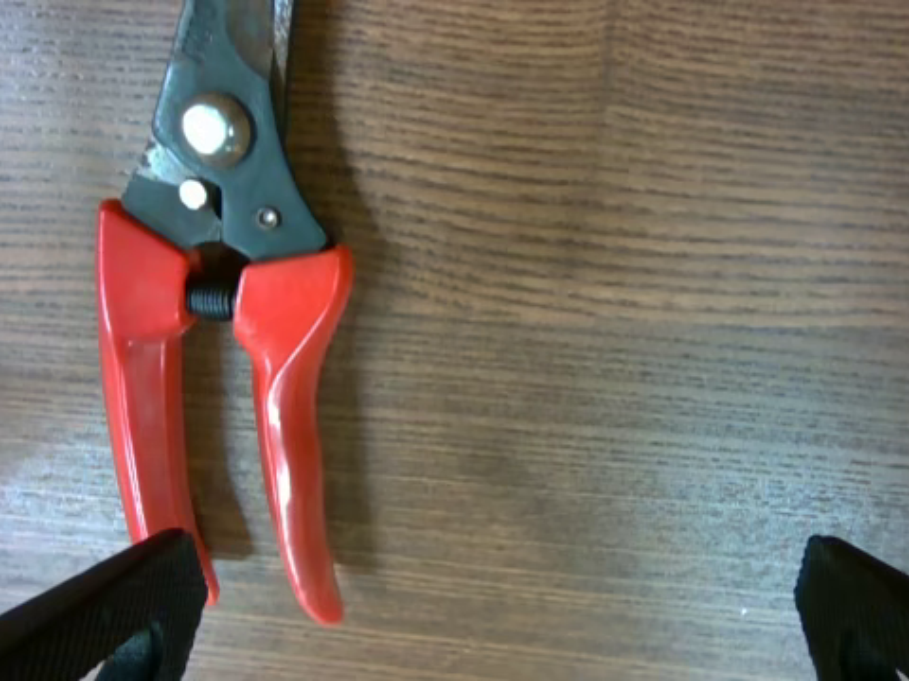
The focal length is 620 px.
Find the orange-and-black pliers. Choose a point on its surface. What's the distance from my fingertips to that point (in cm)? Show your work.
Where the fingertips would meet: pixel (500, 563), depth: about 9.5 cm
Orange-and-black pliers: pixel (211, 192), depth: about 11.9 cm
Forward = object depth - fingertip depth = 11.9 - 9.5 = 2.4 cm
Right of the fingertips: about -5.6 cm
Down from the fingertips: about -6.3 cm
Distance = sqrt(forward^2 + right^2 + down^2) = sqrt(2.4^2 + (-5.6)^2 + (-6.3)^2) = 8.8 cm
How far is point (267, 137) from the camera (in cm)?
11.5
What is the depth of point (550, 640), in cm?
16.9
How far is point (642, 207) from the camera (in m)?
0.131
